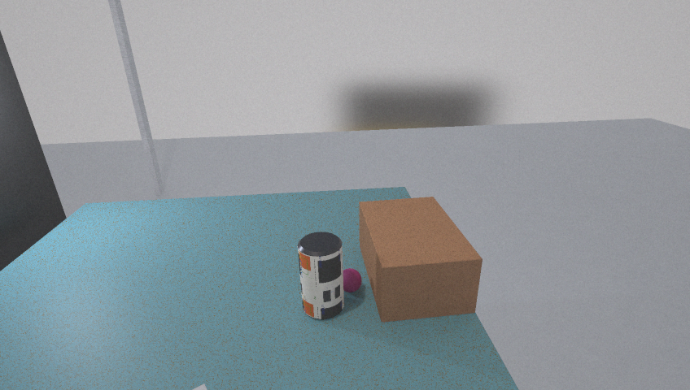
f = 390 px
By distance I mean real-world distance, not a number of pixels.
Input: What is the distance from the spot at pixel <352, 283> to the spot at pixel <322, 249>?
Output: 11.5cm
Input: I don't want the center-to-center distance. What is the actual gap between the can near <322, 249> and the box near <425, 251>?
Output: 5.1cm
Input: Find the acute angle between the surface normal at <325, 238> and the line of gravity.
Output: 0°
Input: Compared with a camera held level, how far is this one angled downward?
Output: 24°
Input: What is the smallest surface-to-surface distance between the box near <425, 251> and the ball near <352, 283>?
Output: 1.7cm
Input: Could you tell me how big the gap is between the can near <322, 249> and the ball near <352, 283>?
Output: 0.8cm
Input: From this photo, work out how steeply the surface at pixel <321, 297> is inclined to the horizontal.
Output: 90°
